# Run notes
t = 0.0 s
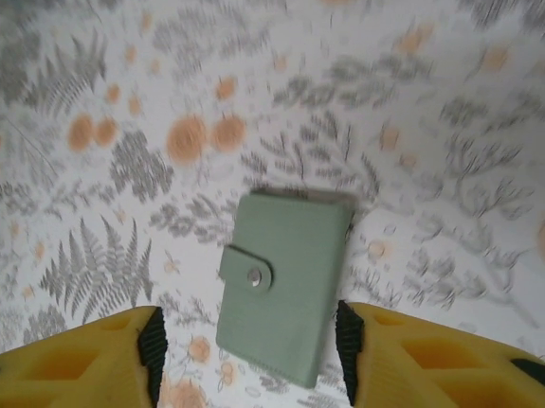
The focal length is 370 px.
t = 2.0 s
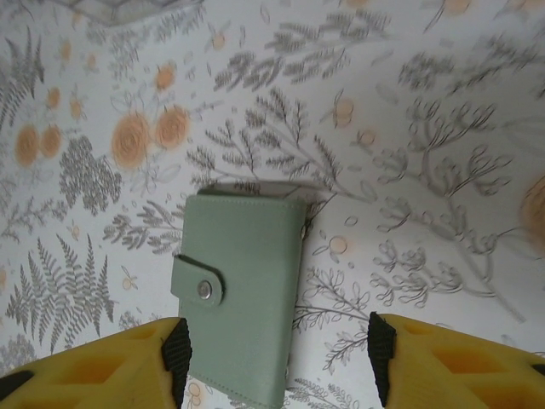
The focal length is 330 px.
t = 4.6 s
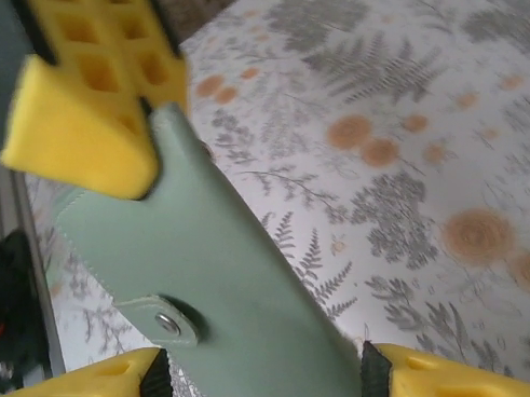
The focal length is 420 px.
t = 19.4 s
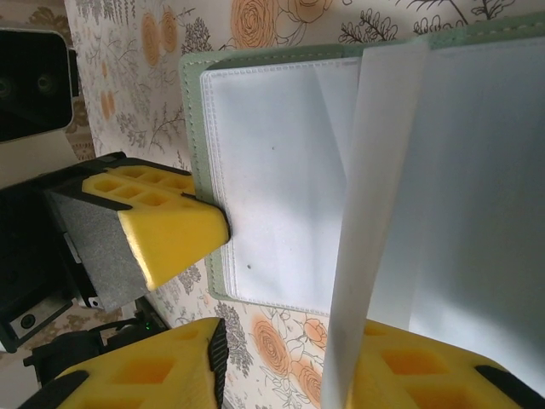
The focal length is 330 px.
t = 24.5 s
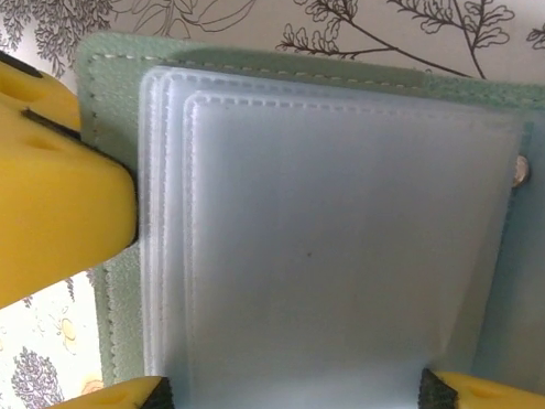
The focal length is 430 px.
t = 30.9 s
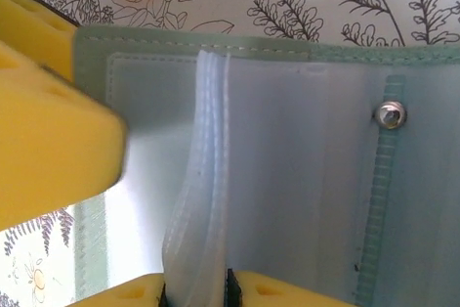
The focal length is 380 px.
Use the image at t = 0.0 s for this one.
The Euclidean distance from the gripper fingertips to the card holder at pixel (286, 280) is 5 inches.
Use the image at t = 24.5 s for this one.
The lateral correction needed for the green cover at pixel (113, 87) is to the left.
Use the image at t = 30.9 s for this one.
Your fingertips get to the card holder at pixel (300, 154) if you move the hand 1 inch right, 1 inch up and 1 inch forward.
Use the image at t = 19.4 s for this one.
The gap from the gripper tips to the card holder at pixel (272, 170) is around 2 inches.
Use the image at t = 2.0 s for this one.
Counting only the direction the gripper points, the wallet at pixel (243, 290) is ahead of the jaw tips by 3 inches.
